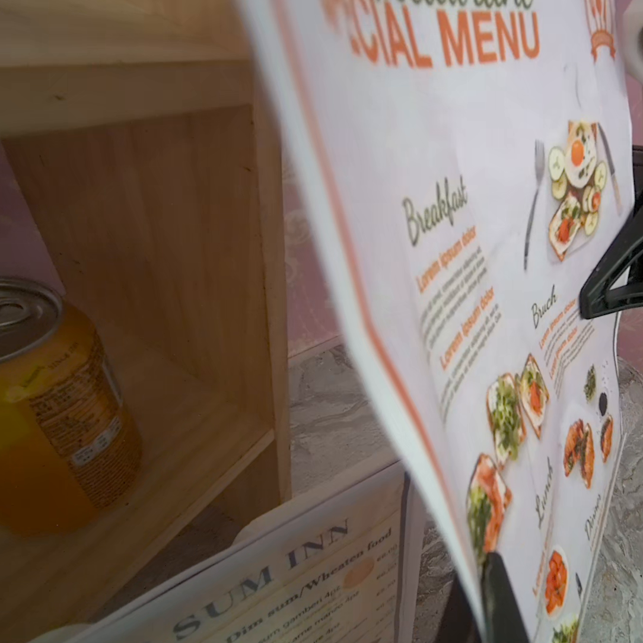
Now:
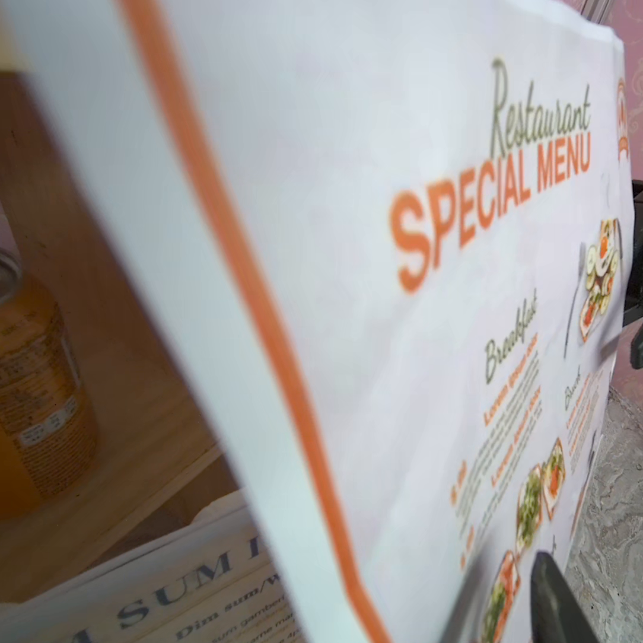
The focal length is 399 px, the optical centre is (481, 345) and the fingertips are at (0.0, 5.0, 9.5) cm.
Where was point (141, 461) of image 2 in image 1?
[182, 469]
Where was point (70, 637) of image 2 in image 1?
out of view
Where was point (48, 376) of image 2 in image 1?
[93, 401]
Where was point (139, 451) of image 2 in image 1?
[179, 458]
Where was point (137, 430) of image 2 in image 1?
[177, 439]
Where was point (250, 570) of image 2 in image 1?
[290, 580]
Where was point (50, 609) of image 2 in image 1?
[114, 630]
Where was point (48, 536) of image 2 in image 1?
[104, 543]
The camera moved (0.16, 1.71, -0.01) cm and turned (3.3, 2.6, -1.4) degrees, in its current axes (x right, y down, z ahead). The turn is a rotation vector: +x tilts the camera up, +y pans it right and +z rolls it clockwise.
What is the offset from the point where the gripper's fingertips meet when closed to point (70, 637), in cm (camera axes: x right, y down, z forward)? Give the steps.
In image 1: out of view, so can't triangulate
Depth: about 12.9 cm
Right of the camera: about -13.4 cm
Down from the camera: about 8.9 cm
From the fingertips = (right, down, depth) - fingertips = (-13.4, 8.9, 12.9) - (0.0, 5.0, 9.5) = (-13.4, 3.9, 3.4) cm
Between the fingers? no
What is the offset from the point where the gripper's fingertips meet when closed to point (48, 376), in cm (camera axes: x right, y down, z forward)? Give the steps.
In image 1: (93, 401)
Lens distortion: small
Without the rotation = (93, 401) rotated by (-3.3, -2.6, 1.4) degrees = (51, 418)
Disparity in y = 418 - 376 = 42 px
Pixels from centre = 418 - 345 = 73 px
Depth = (focal length * move down - pixels from centre * move ahead) / disparity = (399 * 1.71 - 73 * (-0.01)) / 42 = (682.29 - (-0.73)) / 42 = 683.02 / 42 = 16.3 cm
Right of the camera = (x - centre x) * depth / focal length = (48 - 481) * 16.3 / 399 = -17.7 cm
Down from the camera = (y - centre y) * depth / focal length = (376 - 345) * 16.3 / 399 = 1.3 cm
From the fingertips = (right, down, depth) - fingertips = (-17.7, 1.3, 16.3) - (0.0, 5.0, 9.5) = (-17.7, -3.7, 6.8) cm
Between the fingers? no
